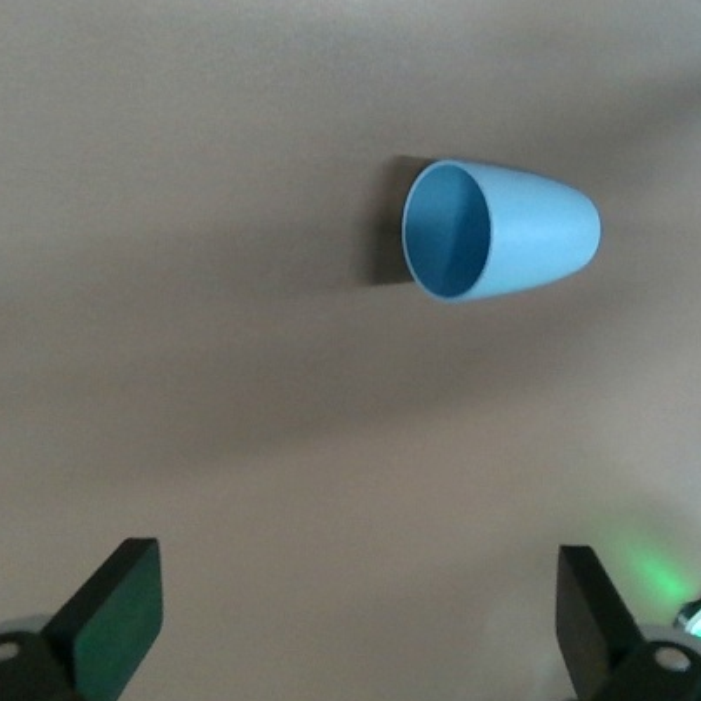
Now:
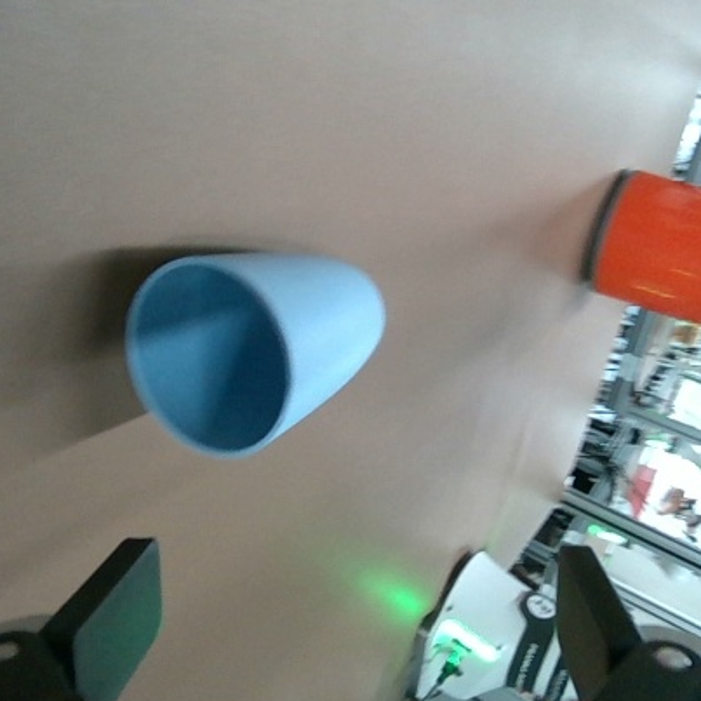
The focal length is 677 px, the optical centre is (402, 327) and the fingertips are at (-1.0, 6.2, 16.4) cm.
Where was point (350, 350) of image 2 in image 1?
[559, 255]
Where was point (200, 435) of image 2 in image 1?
[433, 287]
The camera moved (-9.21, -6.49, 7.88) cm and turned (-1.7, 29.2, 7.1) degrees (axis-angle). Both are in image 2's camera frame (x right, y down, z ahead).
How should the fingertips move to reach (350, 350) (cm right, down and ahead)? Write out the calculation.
Same point in image 1: (559, 255)
Lens distortion: small
With the camera's turn undone = (559, 255) rotated by (1.7, -29.2, -7.1) degrees = (195, 236)
Shift in x = 195 - 350 = -155 px
Pixels from centre = 195 - 402 = -207 px
Depth = (focal length * move right - pixels from centre * move ahead) / shift = (677 * (-9.21) - (-207) * 7.88) / (-155) = (-6235.17 - (-1631.16)) / (-155) = -4604.01 / (-155) = 29.7 cm
Right of the camera = (x - centre x) * depth / focal length = (350 - 402) * 29.7 / 677 = -2.3 cm
Down from the camera = (y - centre y) * depth / focal length = (350 - 327) * 29.7 / 677 = 1.0 cm
From the fingertips = (right, down, depth) - fingertips = (-2.3, 1.0, 29.7) - (-1.0, 6.2, 16.4) = (-1.3, -5.2, 13.3) cm
Would closing now pinch that exact spot? no
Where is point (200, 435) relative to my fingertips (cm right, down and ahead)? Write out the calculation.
Same point in image 1: (433, 287)
Lens distortion: small
With the camera's turn undone = (433, 287) rotated by (1.7, -29.2, -7.1) degrees = (56, 280)
Shift in y = 280 - 435 = -155 px
Pixels from centre = 280 - 327 = -47 px
Depth = (focal length * move down - pixels from centre * move ahead) / shift = (677 * (-6.49) - (-47) * 7.88) / (-155) = (-4393.73 - (-370.36)) / (-155) = -4023.37 / (-155) = 26.0 cm
Right of the camera = (x - centre x) * depth / focal length = (200 - 402) * 26.0 / 677 = -7.8 cm
Down from the camera = (y - centre y) * depth / focal length = (435 - 327) * 26.0 / 677 = 4.1 cm
From the fingertips = (right, down, depth) - fingertips = (-7.8, 4.1, 26.0) - (-1.0, 6.2, 16.4) = (-6.8, -2.1, 9.6) cm
Would closing now pinch that exact spot? no
